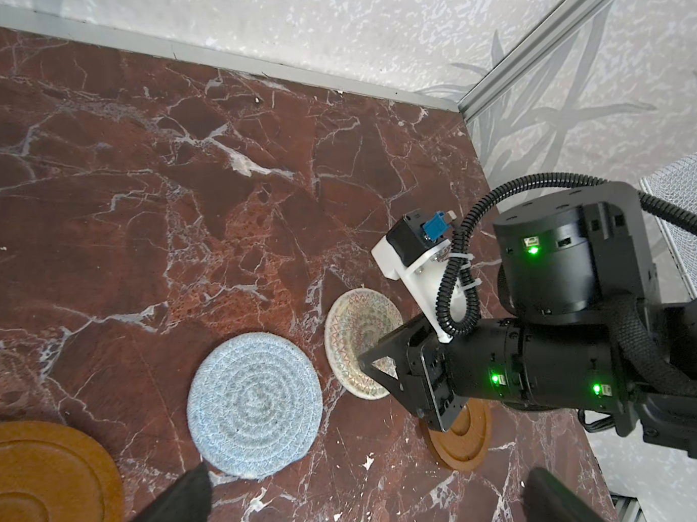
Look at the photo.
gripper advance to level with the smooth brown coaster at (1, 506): 0.06 m
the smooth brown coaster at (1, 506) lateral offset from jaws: 0.19 m to the left
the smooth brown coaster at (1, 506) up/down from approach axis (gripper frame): 0.09 m down
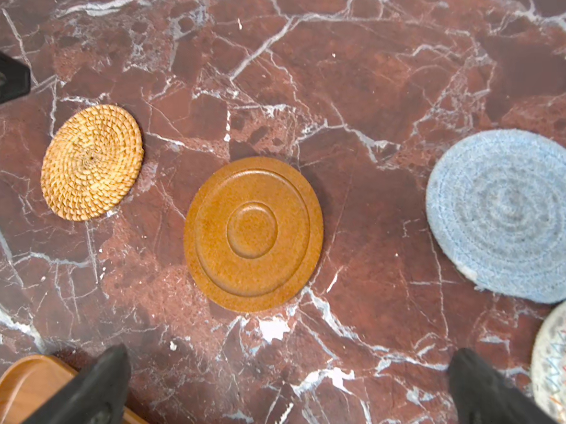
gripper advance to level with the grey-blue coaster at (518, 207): 0.12 m
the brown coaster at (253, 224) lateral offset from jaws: 0.02 m to the left
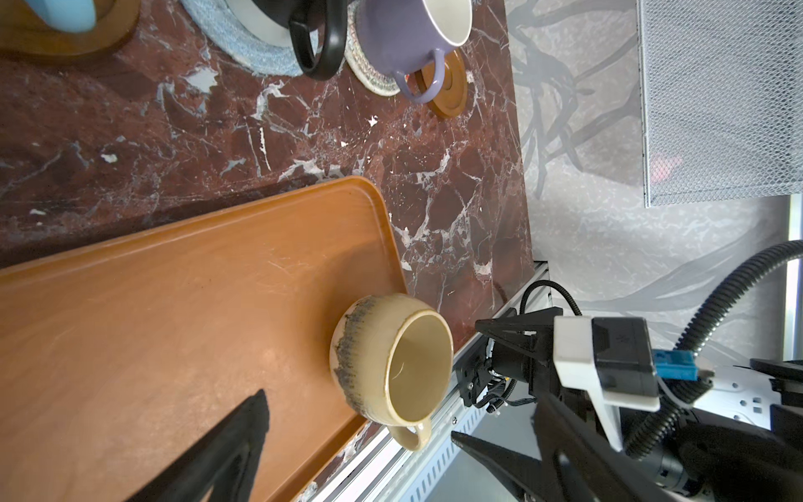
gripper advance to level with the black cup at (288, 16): 0.18 m
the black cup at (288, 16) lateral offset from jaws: 0.07 m to the left
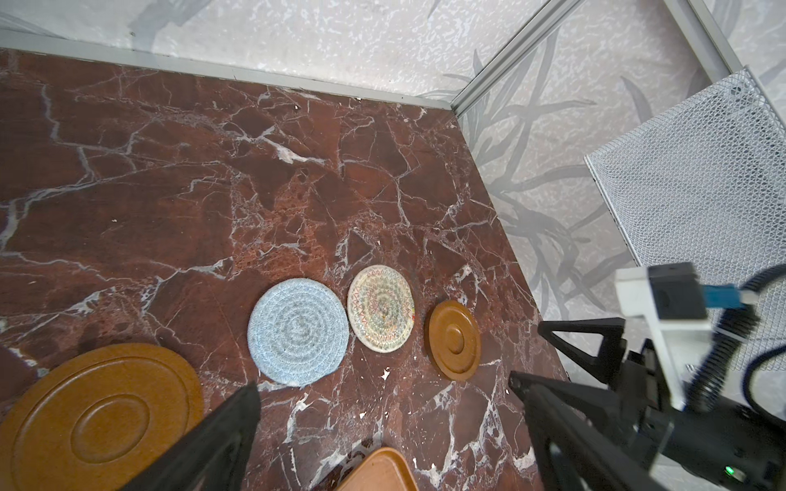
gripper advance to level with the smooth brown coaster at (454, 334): 0.26 m
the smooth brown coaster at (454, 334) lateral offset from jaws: 0.10 m to the right
